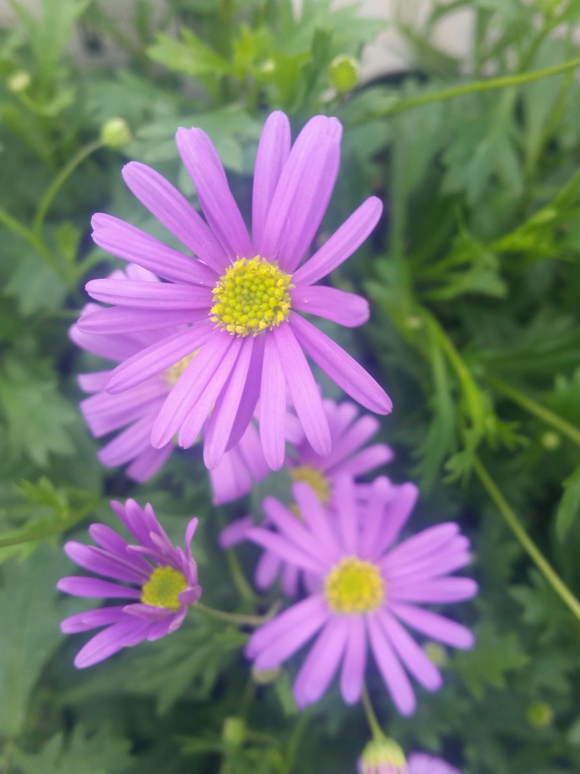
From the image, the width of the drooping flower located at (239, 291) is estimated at 3 cm.
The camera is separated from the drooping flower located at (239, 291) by 10 cm.
